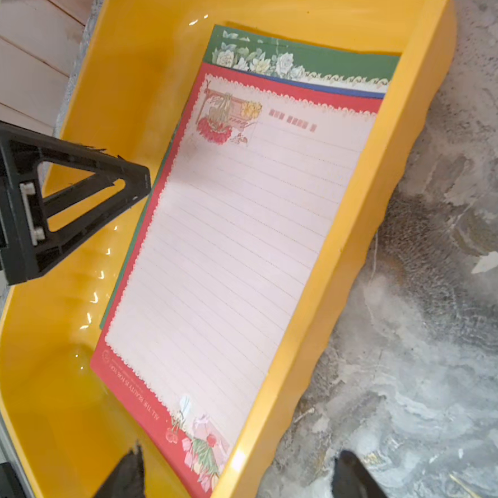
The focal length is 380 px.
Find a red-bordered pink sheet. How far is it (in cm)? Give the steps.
Location: (236, 255)
Endpoints: (154, 441), (307, 44)
Size in pixels = √((307 - 154)² + (441 - 44)²) = 425 px
Actual size ≈ 27.1 cm
Distance = focal length · actual size / size in pixels = 380 · 27.1 / 425 = 24.2 cm
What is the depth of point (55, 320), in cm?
32.6
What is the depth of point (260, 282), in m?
0.234
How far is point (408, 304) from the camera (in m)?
0.184
